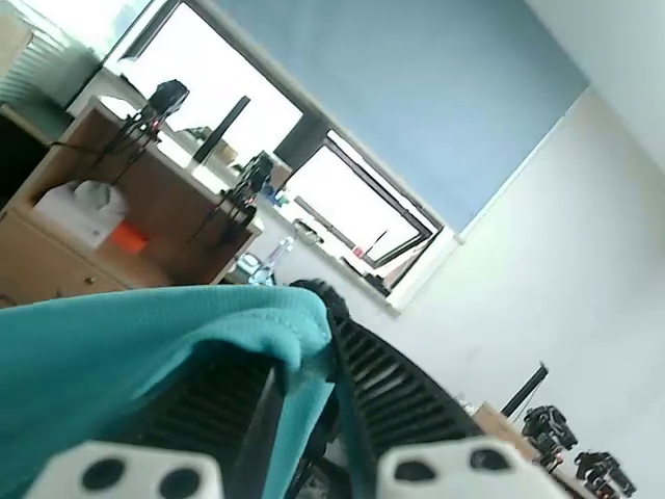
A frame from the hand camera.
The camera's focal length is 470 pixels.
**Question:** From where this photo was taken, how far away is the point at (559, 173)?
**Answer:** About 2626 mm from the camera.

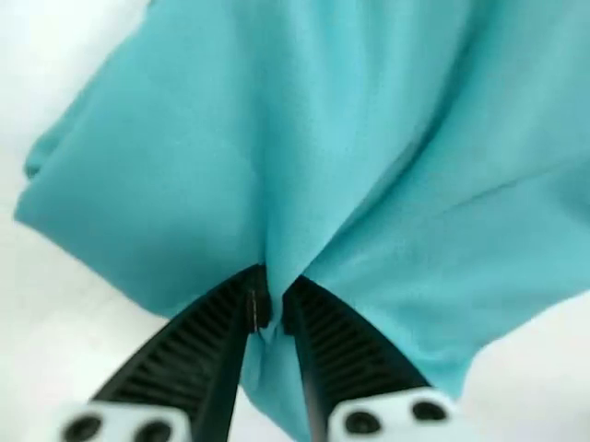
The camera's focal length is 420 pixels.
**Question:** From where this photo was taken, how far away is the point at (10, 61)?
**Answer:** About 115 mm from the camera.

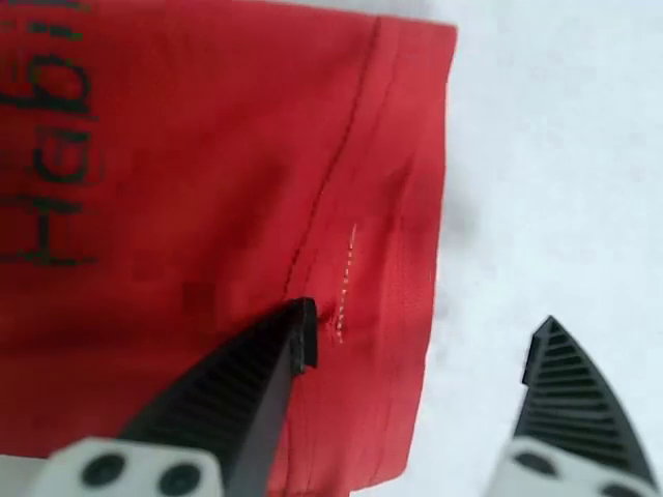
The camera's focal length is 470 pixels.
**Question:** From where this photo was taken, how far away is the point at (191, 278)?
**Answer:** About 123 mm from the camera.

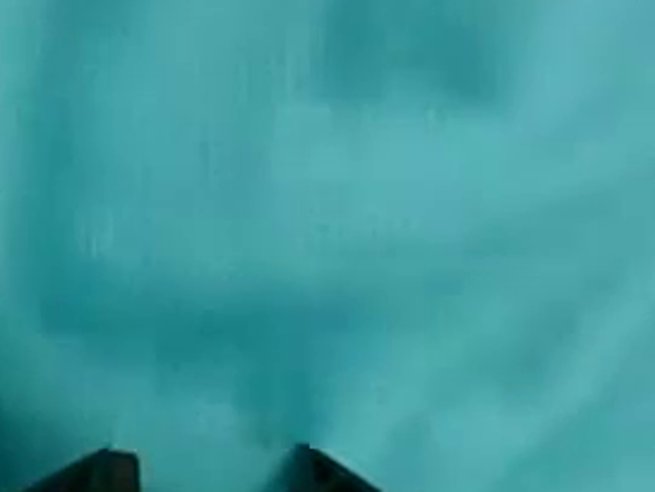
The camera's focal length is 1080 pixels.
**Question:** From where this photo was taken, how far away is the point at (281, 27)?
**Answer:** About 140 mm from the camera.

